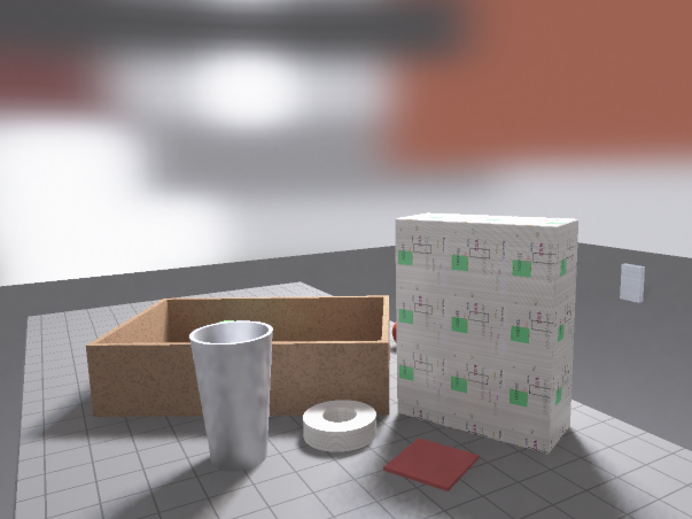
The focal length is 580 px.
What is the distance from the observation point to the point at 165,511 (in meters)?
0.429

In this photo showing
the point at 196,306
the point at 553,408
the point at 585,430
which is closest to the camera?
the point at 553,408

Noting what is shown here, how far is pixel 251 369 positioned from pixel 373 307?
0.313m

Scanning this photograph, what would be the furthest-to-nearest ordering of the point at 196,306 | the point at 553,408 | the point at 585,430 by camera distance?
the point at 196,306 → the point at 585,430 → the point at 553,408

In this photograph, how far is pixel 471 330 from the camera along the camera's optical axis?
1.679 ft

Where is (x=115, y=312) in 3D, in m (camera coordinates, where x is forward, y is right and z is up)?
(1.019, -0.397, -0.093)

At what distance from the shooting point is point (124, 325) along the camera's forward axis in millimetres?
655

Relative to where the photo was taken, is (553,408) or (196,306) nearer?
(553,408)

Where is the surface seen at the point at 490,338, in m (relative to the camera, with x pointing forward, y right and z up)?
(0.501, 0.127, -0.069)

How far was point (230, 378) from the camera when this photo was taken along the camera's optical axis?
459 mm

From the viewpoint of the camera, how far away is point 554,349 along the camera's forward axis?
0.474m

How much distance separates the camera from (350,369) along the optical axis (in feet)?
1.867

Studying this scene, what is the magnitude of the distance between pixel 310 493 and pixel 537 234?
0.888ft

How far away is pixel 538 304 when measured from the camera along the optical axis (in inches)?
18.49

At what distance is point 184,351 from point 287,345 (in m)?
0.103

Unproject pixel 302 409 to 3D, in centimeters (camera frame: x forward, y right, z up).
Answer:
(58.0, -4.3, -15.0)

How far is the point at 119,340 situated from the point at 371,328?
303mm

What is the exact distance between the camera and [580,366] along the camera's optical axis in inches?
93.49

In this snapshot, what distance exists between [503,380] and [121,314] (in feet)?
2.397

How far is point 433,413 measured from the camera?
1.804 ft

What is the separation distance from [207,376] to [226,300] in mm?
312

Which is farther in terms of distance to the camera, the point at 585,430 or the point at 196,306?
the point at 196,306
